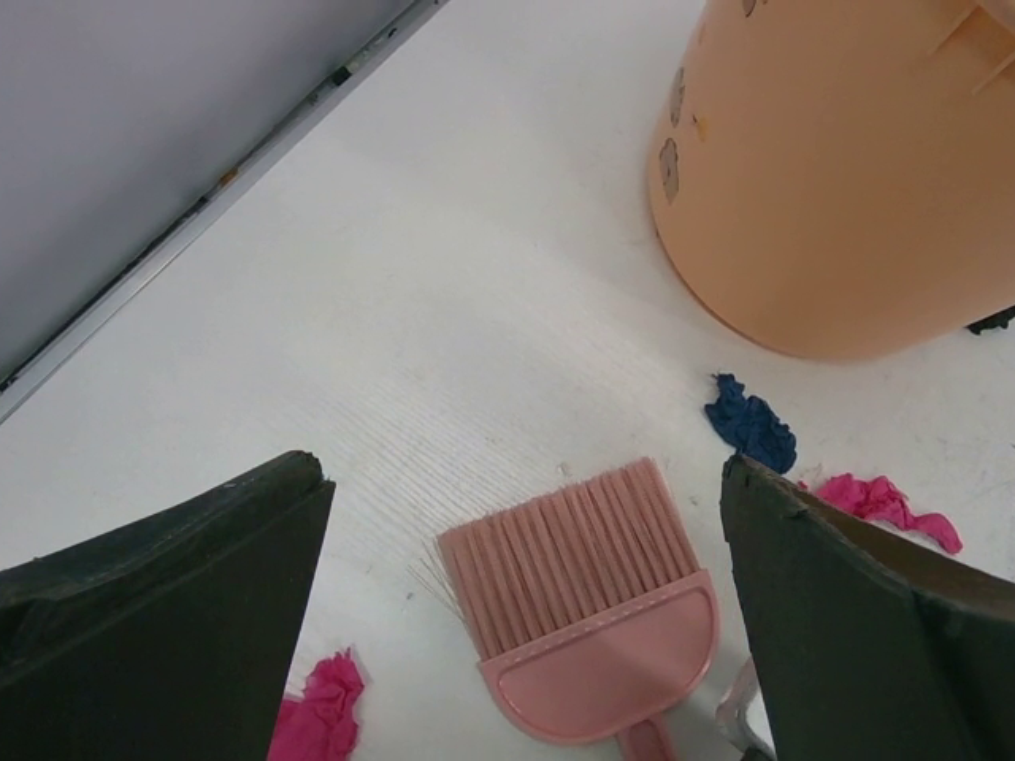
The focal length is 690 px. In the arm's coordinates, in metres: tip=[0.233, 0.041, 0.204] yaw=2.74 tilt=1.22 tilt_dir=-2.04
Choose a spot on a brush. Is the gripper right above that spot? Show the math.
Brush: at (578, 579)
Going straight down, the gripper lands at: (460, 552)
Offset right in the image ~ 0.059 m
Offset up in the image ~ -0.012 m
Image right, in the arm's axes = (cos(yaw), sin(yaw)) = (cos(2.74), sin(2.74)) = (-0.920, 0.391)
Image up, in the arm's axes = (-sin(yaw), cos(yaw)) = (-0.391, -0.920)
Move = offset right * image right + offset up * image up = 0.059 * (-0.920, 0.391) + (-0.012) * (-0.391, -0.920) = (-0.050, 0.034) m
Goal = tip + move = (0.233, 0.041) + (-0.050, 0.034) = (0.183, 0.075) m
Length of the move = sqrt((-0.050)**2 + 0.034**2) = 0.060 m
Lined up (within 0.02 m)? 0.060 >= 0.02, so no
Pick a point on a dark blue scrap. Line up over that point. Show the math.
Dark blue scrap: at (741, 416)
Going straight down, the gripper lands at: (460, 552)
Offset right in the image ~ 0.147 m
Offset up in the image ~ 0.074 m
Image right, in the arm's axes = (cos(yaw), sin(yaw)) = (cos(2.74), sin(2.74)) = (-0.920, 0.391)
Image up, in the arm's axes = (-sin(yaw), cos(yaw)) = (-0.391, -0.920)
Move = offset right * image right + offset up * image up = 0.147 * (-0.920, 0.391) + 0.074 * (-0.391, -0.920) = (-0.164, -0.011) m
Goal = tip + move = (0.233, 0.041) + (-0.164, -0.011) = (0.069, 0.030) m
Length of the move = sqrt((-0.164)**2 + (-0.011)**2) = 0.164 m
Lined up before the move (within 0.02 m)? 0.164 >= 0.02, so no
